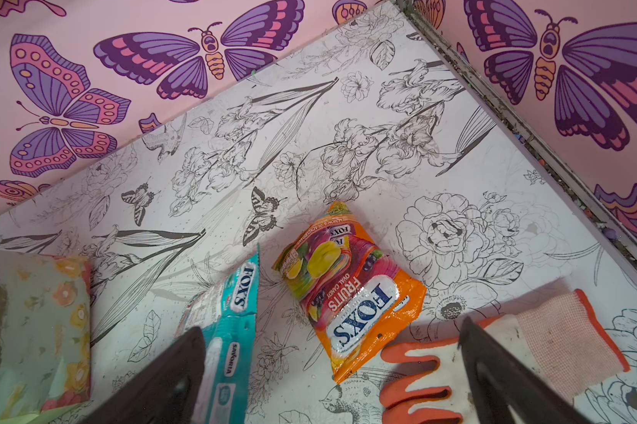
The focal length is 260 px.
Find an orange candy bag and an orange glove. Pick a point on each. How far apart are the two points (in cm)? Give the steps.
Orange candy bag: at (353, 287), depth ≈ 28.6 cm
Orange glove: at (528, 351), depth ≈ 24.1 cm
Difference across the image ≈ 16.5 cm
Depth difference = 28.6 - 24.1 = 4.5 cm
Straight-line distance = √(difference across the image² + depth difference²) = √(16.5² + 4.5²) = 17.1 cm
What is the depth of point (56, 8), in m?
0.395
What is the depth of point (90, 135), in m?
0.558
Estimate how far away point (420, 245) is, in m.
0.325
